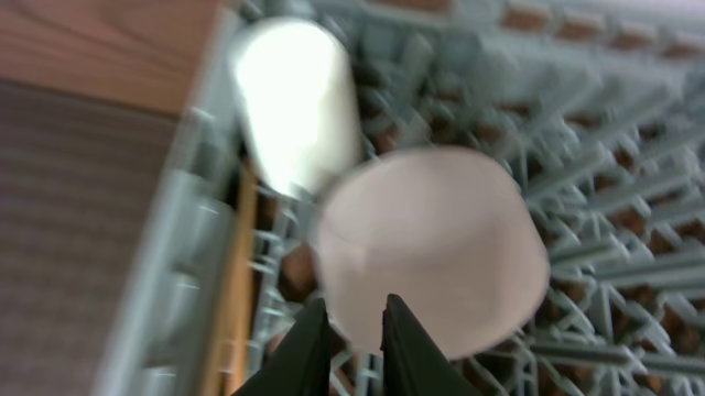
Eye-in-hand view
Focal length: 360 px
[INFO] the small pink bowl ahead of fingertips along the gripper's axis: 66 millimeters.
